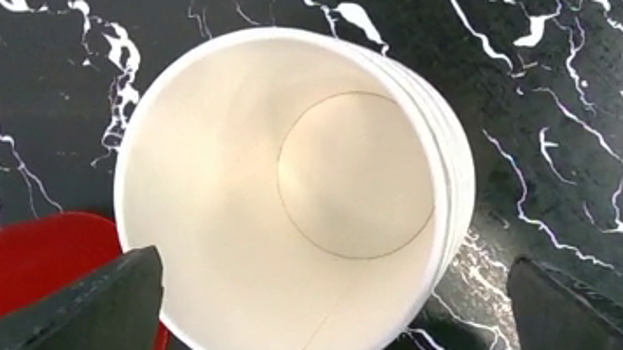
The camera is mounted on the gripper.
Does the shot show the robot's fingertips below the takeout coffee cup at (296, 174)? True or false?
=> True.
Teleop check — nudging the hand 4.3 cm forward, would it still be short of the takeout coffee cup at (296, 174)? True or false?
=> True
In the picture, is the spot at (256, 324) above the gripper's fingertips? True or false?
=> False.
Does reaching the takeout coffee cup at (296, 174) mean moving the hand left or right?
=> To center on the takeout coffee cup at (296, 174), the arm must translate left.
